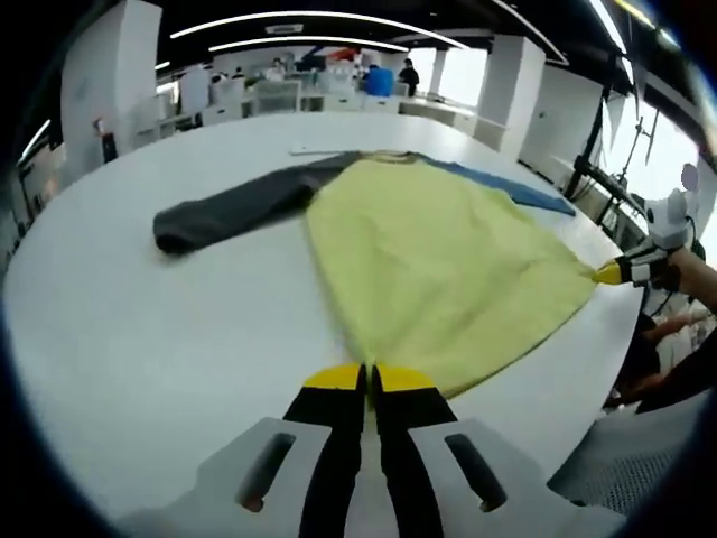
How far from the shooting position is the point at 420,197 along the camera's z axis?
31.7 centimetres

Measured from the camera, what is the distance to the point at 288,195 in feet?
0.887

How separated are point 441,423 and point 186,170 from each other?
0.553m

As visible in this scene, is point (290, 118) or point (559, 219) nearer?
point (559, 219)

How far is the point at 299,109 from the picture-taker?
1.778 meters

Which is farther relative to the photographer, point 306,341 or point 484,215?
point 484,215

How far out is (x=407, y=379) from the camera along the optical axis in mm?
94

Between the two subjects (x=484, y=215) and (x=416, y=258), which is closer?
(x=416, y=258)

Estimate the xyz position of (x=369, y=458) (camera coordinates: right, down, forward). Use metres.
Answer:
(0.000, 0.113, 0.103)

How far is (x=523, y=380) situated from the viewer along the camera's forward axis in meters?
0.142

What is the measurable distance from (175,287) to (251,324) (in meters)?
0.096

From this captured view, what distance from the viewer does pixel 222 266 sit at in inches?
7.63

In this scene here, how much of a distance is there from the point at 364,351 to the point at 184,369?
0.435ft

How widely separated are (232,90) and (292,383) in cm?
245.2

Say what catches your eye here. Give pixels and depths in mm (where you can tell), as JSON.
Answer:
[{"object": "blue sleeve", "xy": [510, 186], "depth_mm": 442}, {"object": "white round table", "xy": [146, 336]}, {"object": "grey sleeve", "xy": [224, 211], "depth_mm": 250}]

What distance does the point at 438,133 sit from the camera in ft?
2.447

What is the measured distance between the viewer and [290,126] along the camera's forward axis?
62.0cm

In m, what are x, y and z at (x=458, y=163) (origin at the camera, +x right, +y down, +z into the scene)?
(0.215, -0.240, 0.502)
